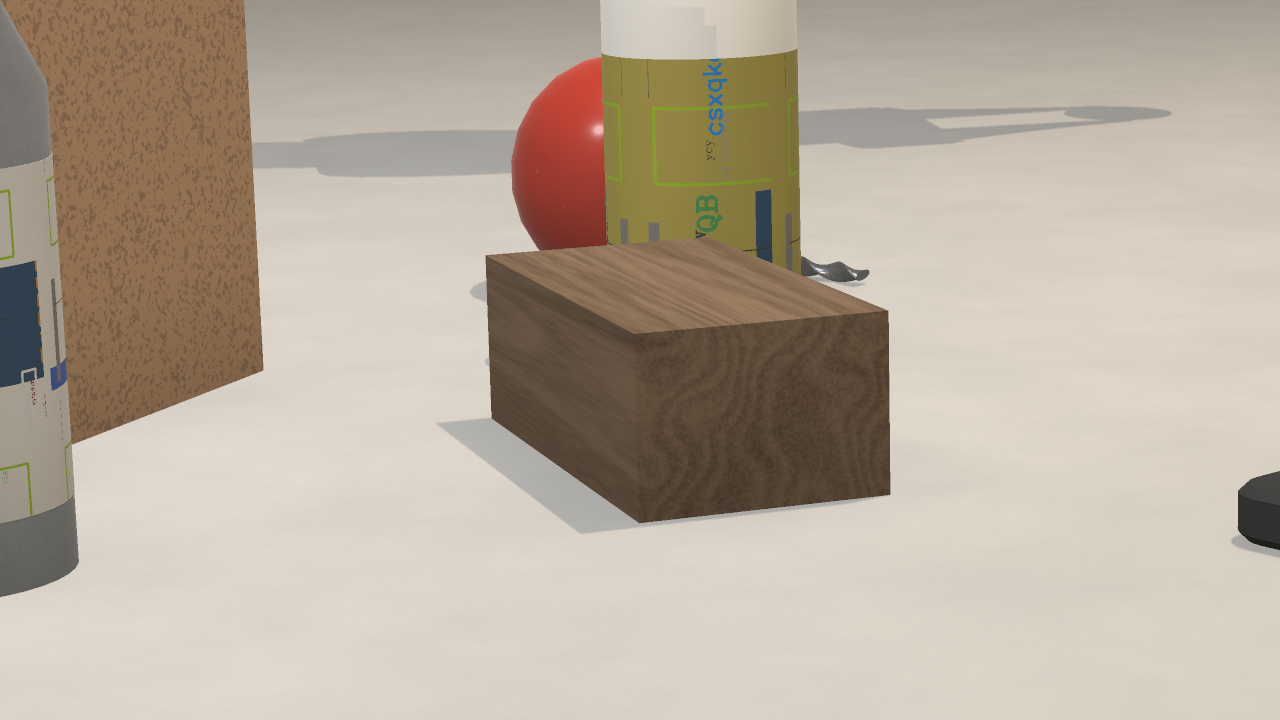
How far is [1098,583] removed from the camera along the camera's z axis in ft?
1.91

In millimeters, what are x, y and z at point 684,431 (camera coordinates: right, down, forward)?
(10, 15, 635)

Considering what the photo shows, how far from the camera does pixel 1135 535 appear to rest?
0.61 meters

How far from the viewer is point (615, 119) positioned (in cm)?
78.8

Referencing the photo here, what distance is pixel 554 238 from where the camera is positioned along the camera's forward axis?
88.9 cm

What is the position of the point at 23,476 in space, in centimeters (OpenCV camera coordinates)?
(-12.3, 2.3, 59.2)

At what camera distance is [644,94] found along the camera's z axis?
0.78 m

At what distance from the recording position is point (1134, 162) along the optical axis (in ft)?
3.82

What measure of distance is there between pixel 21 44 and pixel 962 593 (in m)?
0.22

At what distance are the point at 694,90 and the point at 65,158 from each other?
165 millimetres

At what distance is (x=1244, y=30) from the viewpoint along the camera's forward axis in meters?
1.68

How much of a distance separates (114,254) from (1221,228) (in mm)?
420

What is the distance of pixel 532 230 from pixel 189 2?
16.7cm

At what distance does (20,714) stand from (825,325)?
205 mm

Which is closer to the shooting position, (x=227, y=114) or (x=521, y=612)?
(x=521, y=612)

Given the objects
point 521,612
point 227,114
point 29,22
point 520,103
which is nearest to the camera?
point 521,612

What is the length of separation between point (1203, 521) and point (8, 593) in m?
0.25

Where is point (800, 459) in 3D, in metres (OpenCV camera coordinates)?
(0.035, 0.022, 0.645)

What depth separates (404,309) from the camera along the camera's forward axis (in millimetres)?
892

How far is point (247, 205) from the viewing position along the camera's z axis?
2.608 feet

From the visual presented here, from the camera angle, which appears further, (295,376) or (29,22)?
(295,376)

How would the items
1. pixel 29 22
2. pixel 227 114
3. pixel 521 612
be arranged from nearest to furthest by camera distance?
pixel 521 612
pixel 29 22
pixel 227 114
